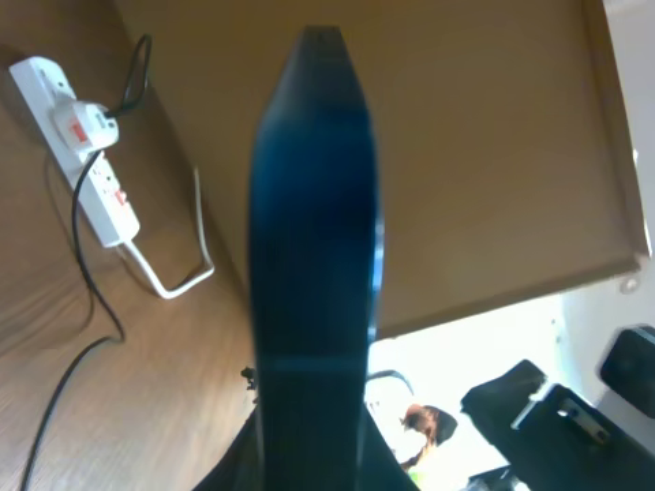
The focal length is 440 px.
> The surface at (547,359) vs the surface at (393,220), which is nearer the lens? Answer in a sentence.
In the depth comparison of the surface at (547,359) and the surface at (393,220), the closer one is the surface at (393,220).
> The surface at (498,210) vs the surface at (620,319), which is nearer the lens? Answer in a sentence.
In the depth comparison of the surface at (498,210) and the surface at (620,319), the closer one is the surface at (498,210).
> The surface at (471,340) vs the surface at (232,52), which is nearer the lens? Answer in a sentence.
In the depth comparison of the surface at (471,340) and the surface at (232,52), the closer one is the surface at (232,52).
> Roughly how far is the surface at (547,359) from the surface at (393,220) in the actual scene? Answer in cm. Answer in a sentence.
The distance separating the surface at (547,359) and the surface at (393,220) is roughly 219.6 centimeters.
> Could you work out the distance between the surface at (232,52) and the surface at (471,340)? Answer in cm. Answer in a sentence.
Taking depth into account, the surface at (232,52) and the surface at (471,340) are 213.1 centimeters apart.
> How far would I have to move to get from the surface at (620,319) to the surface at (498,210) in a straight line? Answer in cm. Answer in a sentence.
The direct distance between the surface at (620,319) and the surface at (498,210) works out to 219.8 centimeters.
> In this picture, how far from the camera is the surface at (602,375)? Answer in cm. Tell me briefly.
The depth of the surface at (602,375) is 29.6 centimeters.
